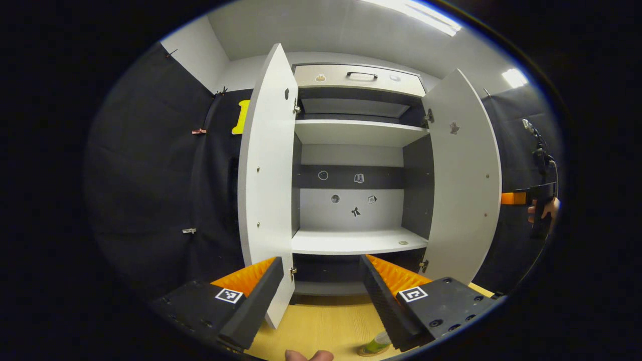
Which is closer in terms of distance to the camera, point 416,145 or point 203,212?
point 416,145

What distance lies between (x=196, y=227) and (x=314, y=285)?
82.6cm

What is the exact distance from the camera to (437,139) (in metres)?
0.408

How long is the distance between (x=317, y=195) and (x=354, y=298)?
60.0 cm

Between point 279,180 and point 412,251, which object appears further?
point 412,251

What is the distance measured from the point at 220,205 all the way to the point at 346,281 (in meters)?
0.859

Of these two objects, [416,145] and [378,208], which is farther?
[378,208]

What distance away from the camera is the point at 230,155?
898 millimetres

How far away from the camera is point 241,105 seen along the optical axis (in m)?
0.934

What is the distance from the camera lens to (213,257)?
811 millimetres

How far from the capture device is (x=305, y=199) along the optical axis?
730 mm

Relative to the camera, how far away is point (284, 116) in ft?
1.178

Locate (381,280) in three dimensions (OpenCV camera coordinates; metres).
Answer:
(0.045, 0.082, 0.091)

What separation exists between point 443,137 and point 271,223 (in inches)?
21.61

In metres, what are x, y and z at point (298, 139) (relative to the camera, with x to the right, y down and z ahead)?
(-0.091, -0.206, 0.652)

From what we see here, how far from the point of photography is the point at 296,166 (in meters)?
0.614

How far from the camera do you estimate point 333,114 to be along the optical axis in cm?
71.7
